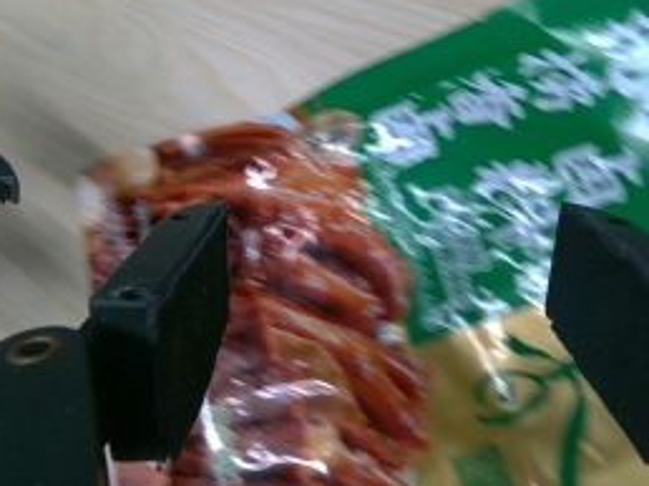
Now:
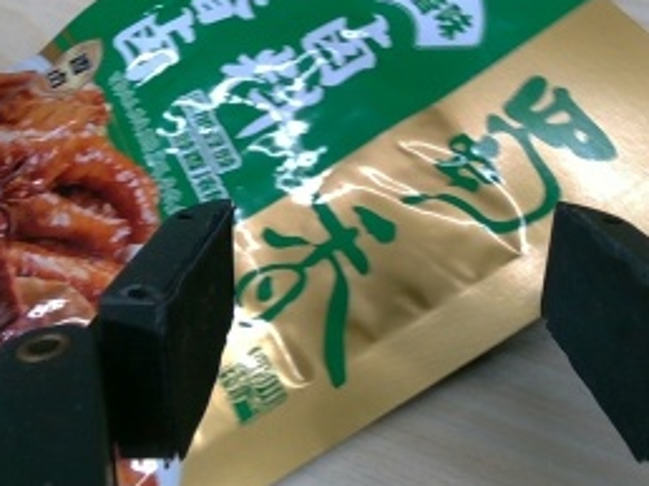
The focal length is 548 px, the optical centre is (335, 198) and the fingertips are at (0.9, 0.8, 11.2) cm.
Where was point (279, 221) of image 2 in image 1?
[524, 331]
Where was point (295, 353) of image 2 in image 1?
[531, 462]
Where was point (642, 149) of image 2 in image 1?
out of view
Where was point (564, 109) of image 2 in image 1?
out of view
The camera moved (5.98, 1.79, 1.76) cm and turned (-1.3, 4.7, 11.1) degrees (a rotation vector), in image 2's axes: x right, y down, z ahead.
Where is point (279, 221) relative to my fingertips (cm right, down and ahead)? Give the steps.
In image 1: (524, 331)
Lens distortion: small
With the camera's turn undone = (524, 331) rotated by (1.3, -4.7, -11.1) degrees = (495, 281)
Parallax in x = 495 - 279 = 216 px
Pixels from centre = 495 - 335 = 160 px
Depth = (focal length · move right - pixels from centre · move ahead) / parallax = (548 · 5.98 - 160 · 1.76) / 216 = (3277.04 - 281.6) / 216 = 2995.44 / 216 = 13.9 cm
Right of the camera = (x - centre x) · depth / focal length = (279 - 335) · 13.9 / 548 = -1.4 cm
Down from the camera = (y - centre y) · depth / focal length = (221 - 198) · 13.9 / 548 = 0.6 cm
Offset = (right, down, depth) - fingertips = (-1.4, 0.6, 13.9) - (0.9, 0.8, 11.2) = (-2.3, -0.2, 2.7) cm
Between the fingers? no
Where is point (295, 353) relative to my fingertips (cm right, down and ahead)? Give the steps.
In image 1: (531, 462)
Lens distortion: small
With the camera's turn undone = (531, 462) rotated by (1.3, -4.7, -11.1) degrees = (524, 403)
Parallax in x = 524 - 295 = 229 px
Pixels from centre = 524 - 335 = 189 px
Depth = (focal length · move right - pixels from centre · move ahead) / parallax = (548 · 5.98 - 189 · 1.76) / 229 = (3277.04 - 332.64) / 229 = 2944.4 / 229 = 12.9 cm
Right of the camera = (x - centre x) · depth / focal length = (295 - 335) · 12.9 / 548 = -0.9 cm
Down from the camera = (y - centre y) · depth / focal length = (353 - 198) · 12.9 / 548 = 3.6 cm
Offset = (right, down, depth) - fingertips = (-0.9, 3.6, 12.9) - (0.9, 0.8, 11.2) = (-1.8, 2.8, 1.7) cm
Between the fingers? no
